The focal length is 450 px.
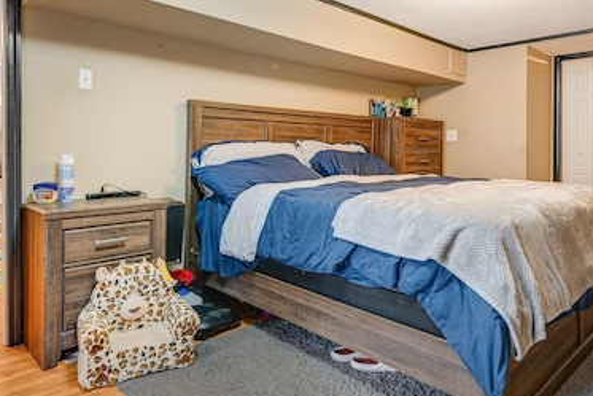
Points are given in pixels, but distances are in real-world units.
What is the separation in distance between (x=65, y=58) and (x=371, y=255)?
2031 mm

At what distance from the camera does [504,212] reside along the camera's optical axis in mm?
1734

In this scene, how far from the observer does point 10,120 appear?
7.90 feet

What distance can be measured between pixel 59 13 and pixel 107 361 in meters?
1.86

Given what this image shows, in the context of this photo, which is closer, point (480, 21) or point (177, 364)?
point (177, 364)

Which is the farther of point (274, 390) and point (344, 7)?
point (344, 7)

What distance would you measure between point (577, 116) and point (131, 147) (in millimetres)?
4320

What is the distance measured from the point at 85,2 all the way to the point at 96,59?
43 centimetres

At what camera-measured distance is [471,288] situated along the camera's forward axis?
4.97 ft

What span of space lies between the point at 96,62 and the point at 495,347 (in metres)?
2.54

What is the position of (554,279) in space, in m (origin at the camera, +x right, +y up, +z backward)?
(0.96, -0.30, -1.67)

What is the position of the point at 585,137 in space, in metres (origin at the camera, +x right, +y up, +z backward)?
(2.98, 0.63, -4.49)

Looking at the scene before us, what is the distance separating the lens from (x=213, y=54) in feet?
10.5

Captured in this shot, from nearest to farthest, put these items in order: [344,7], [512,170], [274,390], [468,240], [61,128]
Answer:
[468,240]
[274,390]
[61,128]
[344,7]
[512,170]

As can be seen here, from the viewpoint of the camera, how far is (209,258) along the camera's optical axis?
2809 millimetres

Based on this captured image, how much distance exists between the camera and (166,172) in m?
3.03

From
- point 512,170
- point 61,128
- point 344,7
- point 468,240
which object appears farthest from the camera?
point 512,170

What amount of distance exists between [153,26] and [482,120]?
3348 millimetres

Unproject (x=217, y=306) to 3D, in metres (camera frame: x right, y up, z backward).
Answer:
(-0.45, -0.62, -2.73)

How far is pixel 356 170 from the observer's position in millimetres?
3544

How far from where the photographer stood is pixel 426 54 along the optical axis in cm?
412

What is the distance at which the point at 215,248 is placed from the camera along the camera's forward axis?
2.79 metres

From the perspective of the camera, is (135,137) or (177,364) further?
(135,137)
